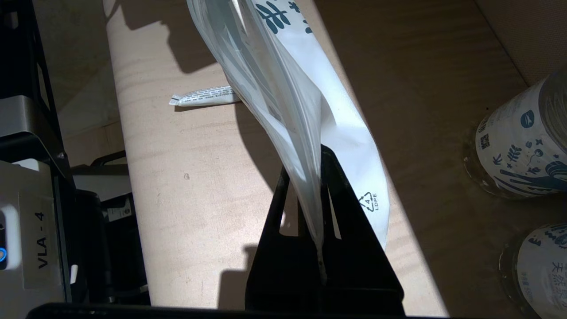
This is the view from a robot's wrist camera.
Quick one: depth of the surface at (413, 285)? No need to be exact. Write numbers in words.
Twenty-one centimetres
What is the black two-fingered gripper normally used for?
It is used for grasping and holding objects.
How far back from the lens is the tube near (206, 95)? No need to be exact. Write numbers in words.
Twenty-four centimetres
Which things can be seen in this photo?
Black gripper, white plastic packaging, slim white packet, two patterned containers, wooden surface, labelled equipment
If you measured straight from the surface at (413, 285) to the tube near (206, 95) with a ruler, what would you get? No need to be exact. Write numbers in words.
Twenty-two centimetres
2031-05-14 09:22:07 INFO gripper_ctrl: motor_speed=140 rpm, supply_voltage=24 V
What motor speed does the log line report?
The log line reports a motor speed of 140 rpm.
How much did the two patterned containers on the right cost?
The photo can't show what the containers cost, so I can't tell.
